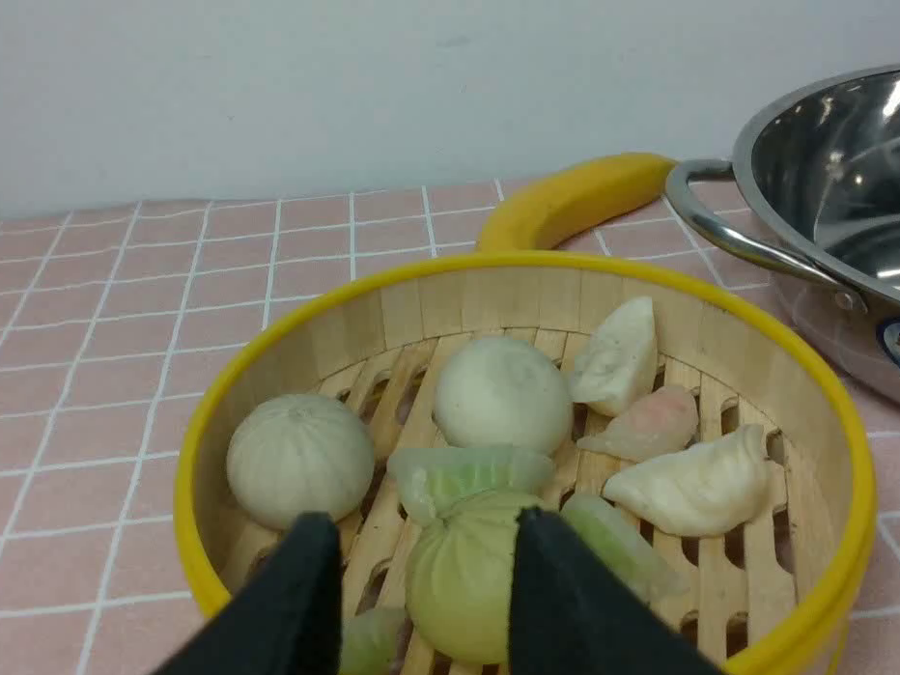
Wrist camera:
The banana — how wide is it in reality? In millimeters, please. about 37 millimetres
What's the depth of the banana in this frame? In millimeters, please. about 485 millimetres
